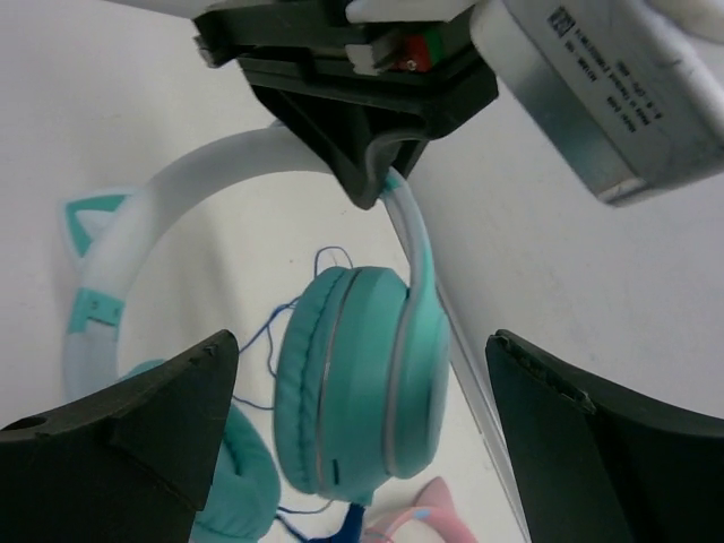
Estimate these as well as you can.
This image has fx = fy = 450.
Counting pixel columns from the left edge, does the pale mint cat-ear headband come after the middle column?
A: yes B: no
B
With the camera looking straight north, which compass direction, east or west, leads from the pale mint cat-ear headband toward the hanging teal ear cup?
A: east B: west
A
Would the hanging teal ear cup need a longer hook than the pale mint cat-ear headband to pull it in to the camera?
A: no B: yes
A
